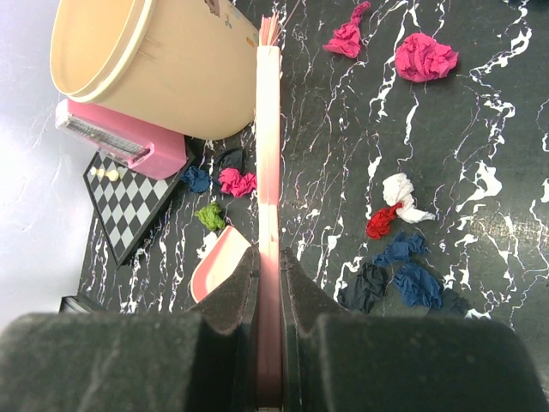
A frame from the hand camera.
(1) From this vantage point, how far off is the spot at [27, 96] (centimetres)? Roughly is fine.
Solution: Close to 75 centimetres.
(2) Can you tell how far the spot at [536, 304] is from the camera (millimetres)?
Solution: About 310 millimetres from the camera.
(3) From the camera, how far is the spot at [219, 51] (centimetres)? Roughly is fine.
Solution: Depth: 44 centimetres.
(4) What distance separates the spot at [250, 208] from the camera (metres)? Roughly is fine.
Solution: About 0.54 metres from the camera.
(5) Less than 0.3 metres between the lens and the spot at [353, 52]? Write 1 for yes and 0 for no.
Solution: 0
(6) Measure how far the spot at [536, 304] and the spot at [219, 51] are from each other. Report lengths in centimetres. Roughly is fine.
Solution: That's roughly 45 centimetres.
